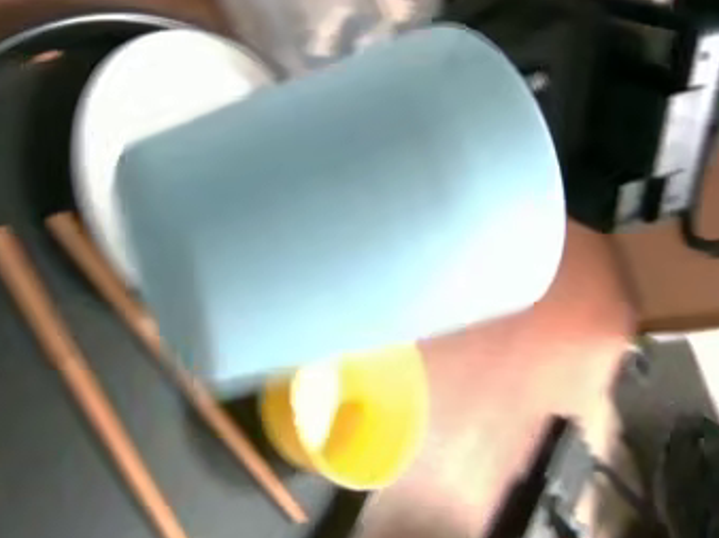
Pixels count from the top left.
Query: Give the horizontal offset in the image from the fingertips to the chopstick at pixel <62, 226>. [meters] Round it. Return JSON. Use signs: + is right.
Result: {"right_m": -0.14}
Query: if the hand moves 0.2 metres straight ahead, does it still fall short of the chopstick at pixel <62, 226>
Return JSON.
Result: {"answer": true}
